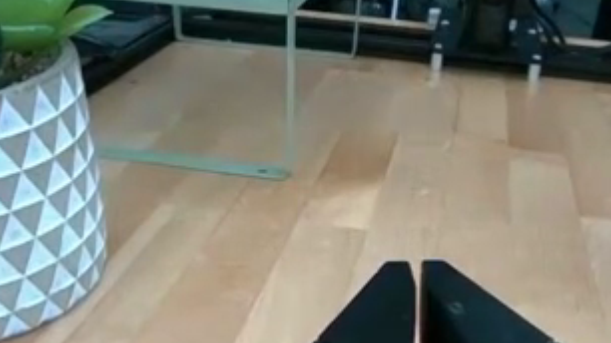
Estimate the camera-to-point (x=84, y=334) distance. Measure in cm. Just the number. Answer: 32
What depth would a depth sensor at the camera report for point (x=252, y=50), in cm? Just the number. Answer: 74
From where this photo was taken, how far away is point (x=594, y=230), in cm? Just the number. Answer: 41
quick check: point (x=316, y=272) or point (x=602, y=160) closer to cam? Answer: point (x=316, y=272)
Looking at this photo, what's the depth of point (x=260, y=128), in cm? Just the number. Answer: 55
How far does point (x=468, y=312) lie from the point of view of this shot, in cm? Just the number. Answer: 8
